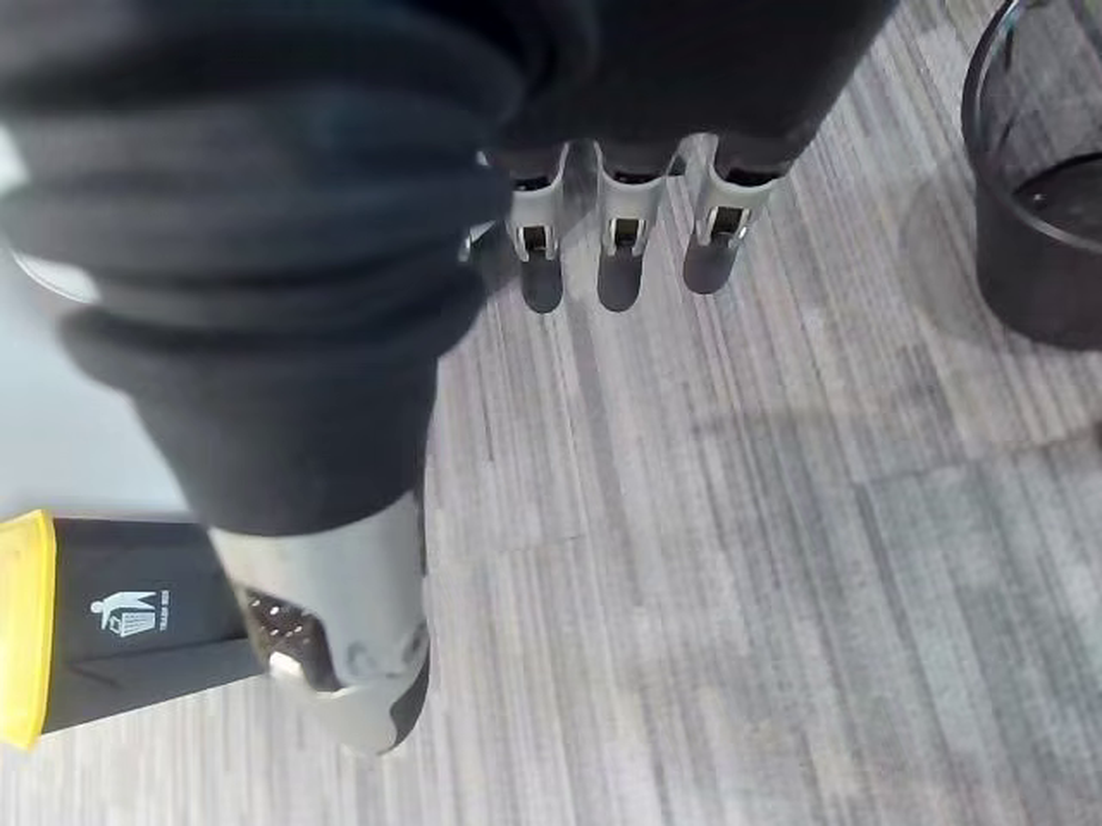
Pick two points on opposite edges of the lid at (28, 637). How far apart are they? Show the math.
Real size ≈ 34.3 cm
Edges: (28, 515), (28, 747)
Apparent size = 747 - 515 = 232 px
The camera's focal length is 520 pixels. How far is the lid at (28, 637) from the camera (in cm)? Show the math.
Distance = focal length * real size / apparent size = 520 * 34.3 / 232 = 76.9 cm
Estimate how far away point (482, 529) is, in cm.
83.0
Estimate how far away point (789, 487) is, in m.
0.58
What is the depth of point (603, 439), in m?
0.73
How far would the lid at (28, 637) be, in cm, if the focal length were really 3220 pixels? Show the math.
Distance = focal length * real size / apparent size = 3220 * 34.3 / 232 = 476.1 cm
